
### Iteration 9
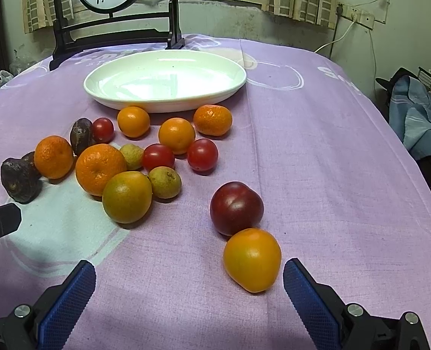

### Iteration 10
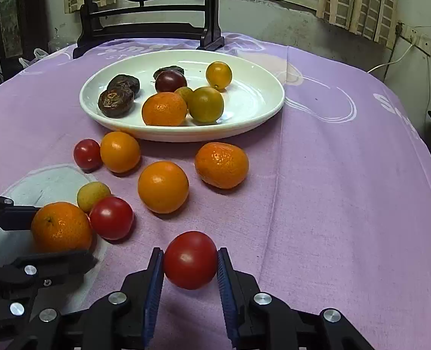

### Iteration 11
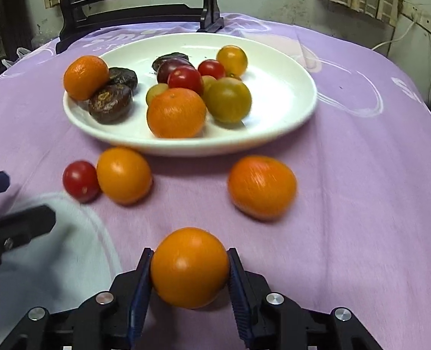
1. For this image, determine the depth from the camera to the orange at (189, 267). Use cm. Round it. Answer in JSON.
{"value_cm": 9}
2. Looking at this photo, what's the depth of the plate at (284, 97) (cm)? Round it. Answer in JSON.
{"value_cm": 22}
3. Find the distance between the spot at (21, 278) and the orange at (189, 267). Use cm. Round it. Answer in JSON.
{"value_cm": 12}
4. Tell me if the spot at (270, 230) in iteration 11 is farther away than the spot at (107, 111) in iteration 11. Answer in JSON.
{"value": false}
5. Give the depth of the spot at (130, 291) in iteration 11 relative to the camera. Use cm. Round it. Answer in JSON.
{"value_cm": 8}
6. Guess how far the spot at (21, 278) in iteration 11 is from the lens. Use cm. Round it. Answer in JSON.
{"value_cm": 10}
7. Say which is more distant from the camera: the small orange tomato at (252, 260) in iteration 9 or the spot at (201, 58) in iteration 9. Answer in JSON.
{"value": "spot at (201, 58) in iteration 9"}
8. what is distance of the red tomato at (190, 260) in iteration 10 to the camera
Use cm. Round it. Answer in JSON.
{"value_cm": 10}
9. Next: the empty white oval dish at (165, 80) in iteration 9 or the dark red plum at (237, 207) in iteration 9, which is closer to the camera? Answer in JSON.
{"value": "dark red plum"}
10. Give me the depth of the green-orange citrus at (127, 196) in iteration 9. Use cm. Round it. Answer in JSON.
{"value_cm": 16}
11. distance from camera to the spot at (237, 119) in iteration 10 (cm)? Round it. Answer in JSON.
{"value_cm": 25}
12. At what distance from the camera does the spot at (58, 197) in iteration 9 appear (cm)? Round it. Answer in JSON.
{"value_cm": 18}
